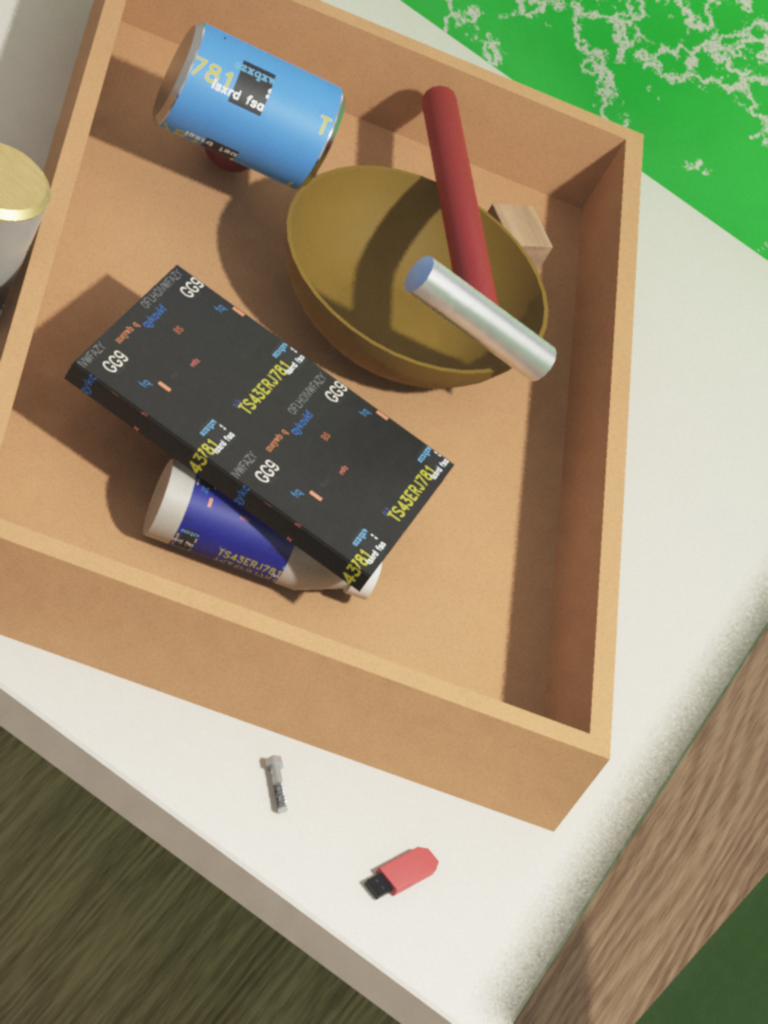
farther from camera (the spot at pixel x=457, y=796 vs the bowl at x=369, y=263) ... the bowl at x=369, y=263
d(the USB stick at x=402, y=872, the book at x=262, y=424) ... 0.3 m
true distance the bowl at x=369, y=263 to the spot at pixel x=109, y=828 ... 1.0 m
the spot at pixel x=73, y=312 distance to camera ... 1.8 m
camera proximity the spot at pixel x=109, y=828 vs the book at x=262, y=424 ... the book at x=262, y=424
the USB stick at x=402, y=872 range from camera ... 1.6 m
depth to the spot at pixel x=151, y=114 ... 2.0 m
